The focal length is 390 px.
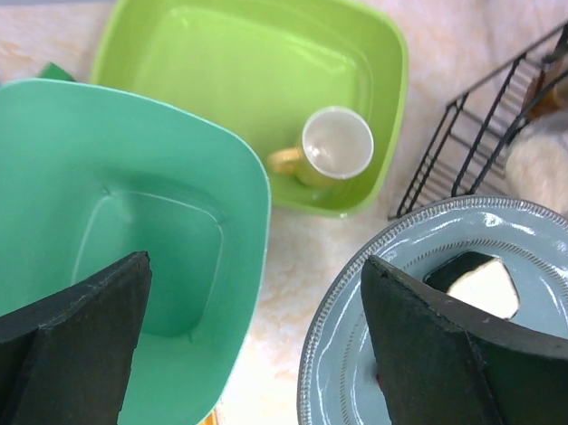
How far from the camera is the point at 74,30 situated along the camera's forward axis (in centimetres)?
50.6

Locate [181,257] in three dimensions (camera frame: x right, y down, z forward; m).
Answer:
(-0.131, 0.057, 0.488)

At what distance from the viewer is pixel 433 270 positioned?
0.789 ft

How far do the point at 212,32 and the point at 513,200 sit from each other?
17.76 inches

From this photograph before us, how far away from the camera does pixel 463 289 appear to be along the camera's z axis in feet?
0.744

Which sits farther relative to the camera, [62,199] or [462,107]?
[462,107]

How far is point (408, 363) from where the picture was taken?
10.5cm

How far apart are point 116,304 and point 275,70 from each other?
19.39 inches

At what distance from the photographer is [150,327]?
0.468 m

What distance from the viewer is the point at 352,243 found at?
1.756 ft

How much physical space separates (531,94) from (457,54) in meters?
0.184

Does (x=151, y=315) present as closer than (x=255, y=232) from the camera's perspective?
No

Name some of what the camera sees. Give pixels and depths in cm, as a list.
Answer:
- green bin (43, 178): 33.8 cm

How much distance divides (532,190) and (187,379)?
1.221 feet

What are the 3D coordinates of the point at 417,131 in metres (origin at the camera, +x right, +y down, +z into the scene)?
(0.189, -0.116, 0.579)

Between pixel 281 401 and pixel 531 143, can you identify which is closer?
pixel 531 143

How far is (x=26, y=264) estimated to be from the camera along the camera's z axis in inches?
13.66

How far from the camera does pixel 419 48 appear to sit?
0.602 m
